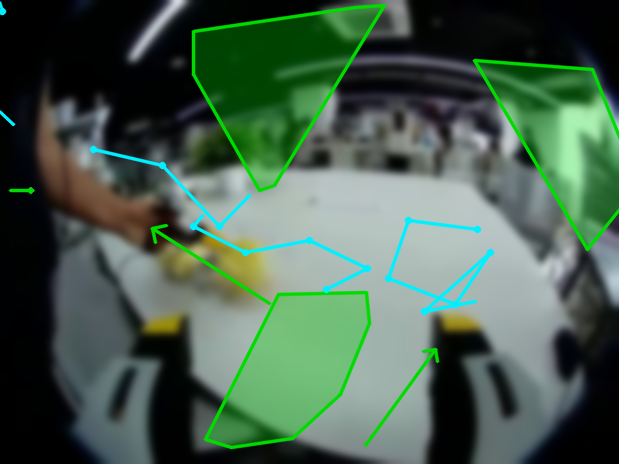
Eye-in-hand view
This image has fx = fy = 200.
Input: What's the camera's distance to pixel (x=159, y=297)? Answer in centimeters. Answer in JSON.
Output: {"estimate_cm": 28.8}
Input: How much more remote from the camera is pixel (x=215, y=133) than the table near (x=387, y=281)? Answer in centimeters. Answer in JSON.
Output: {"estimate_cm": 46.3}
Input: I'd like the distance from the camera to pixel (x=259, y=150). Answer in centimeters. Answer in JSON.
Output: {"estimate_cm": 91.0}
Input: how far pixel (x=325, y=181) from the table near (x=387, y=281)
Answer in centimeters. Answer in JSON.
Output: {"estimate_cm": 73.5}
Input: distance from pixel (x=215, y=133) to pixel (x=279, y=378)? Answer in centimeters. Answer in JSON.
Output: {"estimate_cm": 93.3}
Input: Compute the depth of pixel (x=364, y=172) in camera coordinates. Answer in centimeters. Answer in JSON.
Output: {"estimate_cm": 115.9}
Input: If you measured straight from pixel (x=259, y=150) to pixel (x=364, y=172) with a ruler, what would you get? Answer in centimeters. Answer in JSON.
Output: {"estimate_cm": 62.3}
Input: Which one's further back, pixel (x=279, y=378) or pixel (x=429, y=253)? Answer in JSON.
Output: {"estimate": "pixel (x=429, y=253)"}
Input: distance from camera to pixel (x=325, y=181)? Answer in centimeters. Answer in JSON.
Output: {"estimate_cm": 97.8}
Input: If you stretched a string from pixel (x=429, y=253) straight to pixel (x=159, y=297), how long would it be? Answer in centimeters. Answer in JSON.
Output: {"estimate_cm": 53.5}
